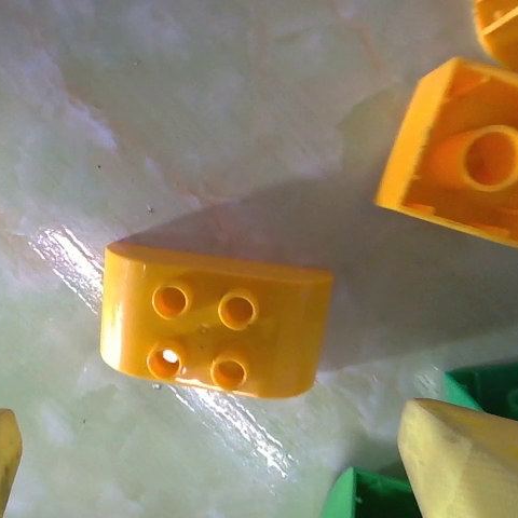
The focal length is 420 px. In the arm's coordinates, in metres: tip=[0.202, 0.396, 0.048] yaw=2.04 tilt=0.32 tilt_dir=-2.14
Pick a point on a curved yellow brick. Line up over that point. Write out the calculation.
Curved yellow brick: at (215, 334)
Spot straight below the gripper: (215, 400)
Error right in the picture ≈ 0.000 m
Error up in the picture ≈ 0.016 m
Picture right, in the arm's axes = (cos(yaw), sin(yaw)) = (cos(2.04), sin(2.04)) = (-0.452, 0.892)
Picture up, in the arm's axes = (-sin(yaw), cos(yaw)) = (-0.892, -0.452)
Move = error right * picture right + error up * picture up = 0.000 * (-0.452, 0.892) + 0.016 * (-0.892, -0.452) = (-0.014, -0.007) m
New position = tip + move = (0.202, 0.396) + (-0.014, -0.007) = (0.188, 0.389) m
Distance to move = sqrt((-0.014)^2 + (-0.007)^2) = 0.016 m
Lined up already (within 0.02 m)? 0.016 < 0.02, so yes
